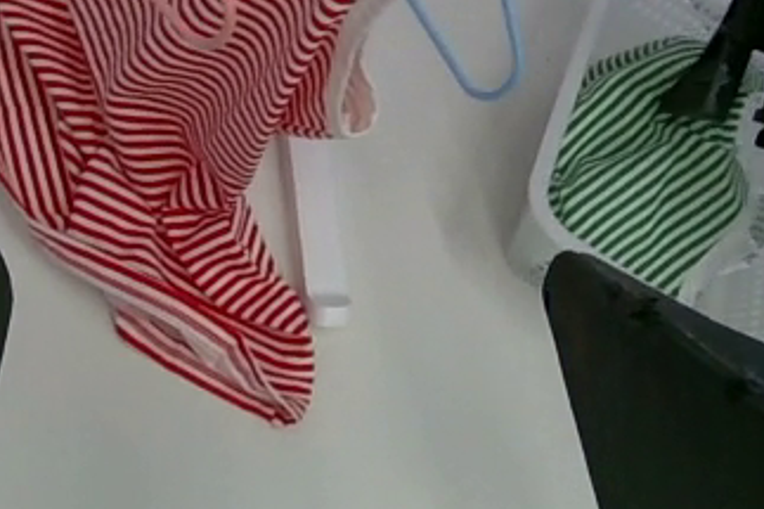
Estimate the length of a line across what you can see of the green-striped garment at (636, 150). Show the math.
Actual size: about 13.1 cm
Opposite edges: (569, 126), (745, 189)
Size in pixels = sqrt((745 - 569)^2 + (189 - 126)^2) = 187 px
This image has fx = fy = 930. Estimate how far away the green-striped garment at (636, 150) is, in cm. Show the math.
Depth = focal length * actual size / size in pixels = 930 * 13.1 / 187 = 65.1 cm
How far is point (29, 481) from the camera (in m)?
0.52
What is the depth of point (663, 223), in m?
0.66
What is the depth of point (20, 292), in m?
0.57
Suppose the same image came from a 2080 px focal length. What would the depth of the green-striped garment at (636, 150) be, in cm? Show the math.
Depth = focal length * actual size / size in pixels = 2080 * 13.1 / 187 = 145.7 cm
